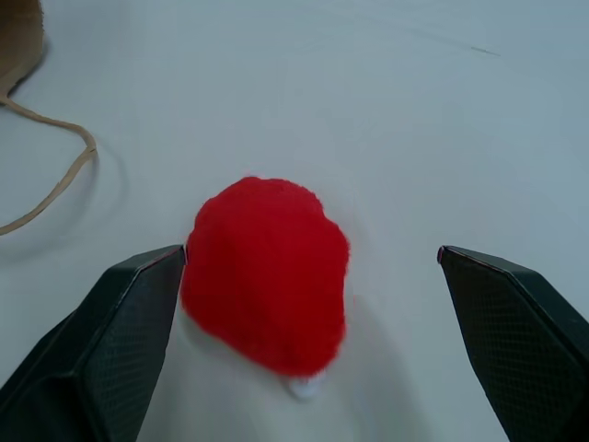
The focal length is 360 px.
Question: For this image, is the camera closer to the surface at (312, 198) or not, when compared with the surface at (448, 273)?
Answer: no

Question: For this image, is the camera closer to the surface at (409, 394) or not, when compared with the surface at (109, 195)?
Answer: yes

Question: For this image, is the camera closer to the surface at (306, 258) or not, when compared with the surface at (150, 267)?
Answer: no

